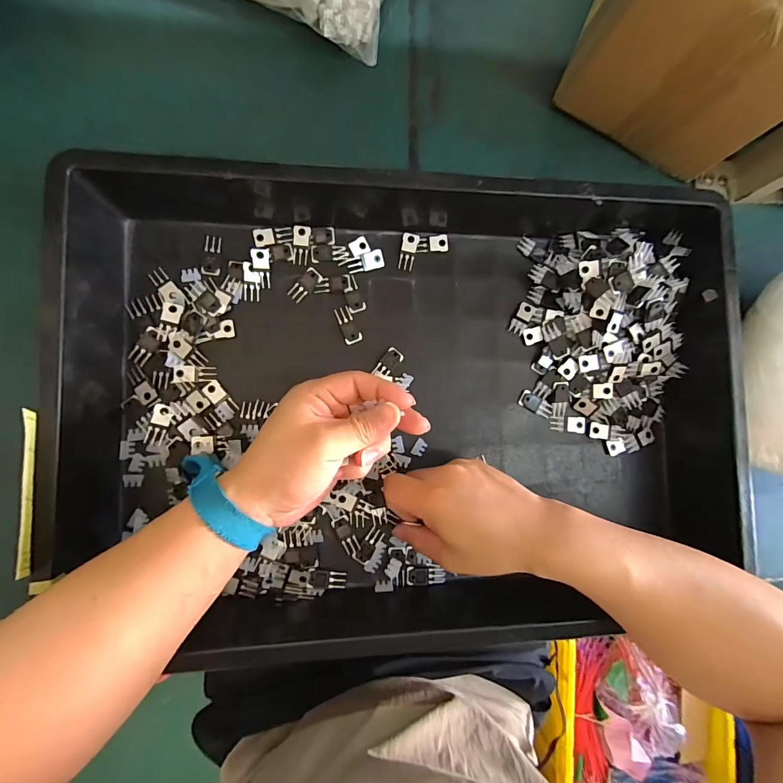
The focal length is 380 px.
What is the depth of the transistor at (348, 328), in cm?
35.9
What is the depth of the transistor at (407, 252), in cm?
36.8
